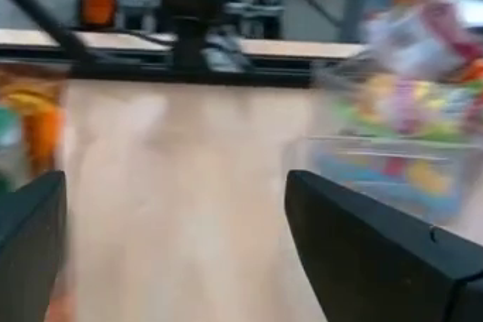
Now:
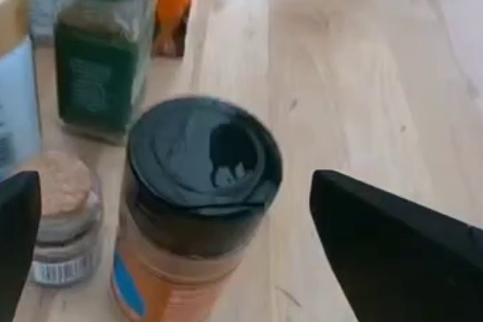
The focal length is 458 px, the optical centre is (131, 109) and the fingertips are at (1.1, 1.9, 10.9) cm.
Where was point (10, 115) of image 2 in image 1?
out of view
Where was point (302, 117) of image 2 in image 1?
[148, 211]
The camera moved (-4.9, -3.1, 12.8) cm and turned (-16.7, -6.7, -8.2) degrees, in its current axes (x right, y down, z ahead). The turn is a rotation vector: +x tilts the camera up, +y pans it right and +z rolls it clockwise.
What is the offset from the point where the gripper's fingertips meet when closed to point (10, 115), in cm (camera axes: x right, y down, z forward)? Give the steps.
Same point in image 1: out of view, so can't triangulate
Depth by eye ≈ 19.4 cm
Right of the camera = (x - centre x) * depth / focal length = (10 - 131) * 19.4 / 458 = -5.1 cm
Down from the camera = (y - centre y) * depth / focal length = (115 - 109) * 19.4 / 458 = 0.3 cm
Offset = (right, down, depth) - fingertips = (-5.1, 0.3, 19.4) - (1.1, 1.9, 10.9) = (-6.2, -1.6, 8.5) cm
Between the fingers? no
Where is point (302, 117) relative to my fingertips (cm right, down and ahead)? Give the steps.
Same point in image 1: (148, 211)
Lens distortion: small
Without the rotation = (148, 211) rotated by (16.7, 6.7, 8.2) degrees = (196, 82)
Shift in x = 196 - 302 = -106 px
Pixels from centre = 196 - 131 = 65 px
Depth = (focal length * move right - pixels from centre * move ahead) / shift = (458 * (-4.9) - 65 * 12.8) / (-106) = (-2244.2 - 832) / (-106) = -3076.2 / (-106) = 29.0 cm
Right of the camera = (x - centre x) * depth / focal length = (302 - 131) * 29.0 / 458 = 10.8 cm
Down from the camera = (y - centre y) * depth / focal length = (117 - 109) * 29.0 / 458 = 0.5 cm
Offset = (right, down, depth) - fingertips = (10.8, 0.5, 29.0) - (1.1, 1.9, 10.9) = (9.7, -1.4, 18.1) cm
Between the fingers? no
